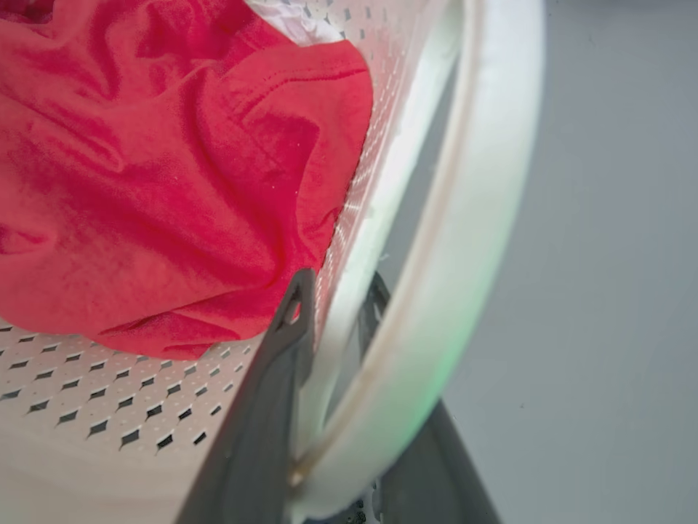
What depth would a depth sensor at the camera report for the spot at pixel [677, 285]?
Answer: 42.8 cm
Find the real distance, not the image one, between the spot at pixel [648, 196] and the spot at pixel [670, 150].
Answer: 6.2 cm
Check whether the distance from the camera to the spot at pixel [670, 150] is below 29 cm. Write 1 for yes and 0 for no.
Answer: 0
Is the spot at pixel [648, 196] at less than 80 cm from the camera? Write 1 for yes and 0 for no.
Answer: 1
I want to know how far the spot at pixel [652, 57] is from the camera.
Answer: 42.9 cm
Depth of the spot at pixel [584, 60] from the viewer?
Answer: 42.6 cm
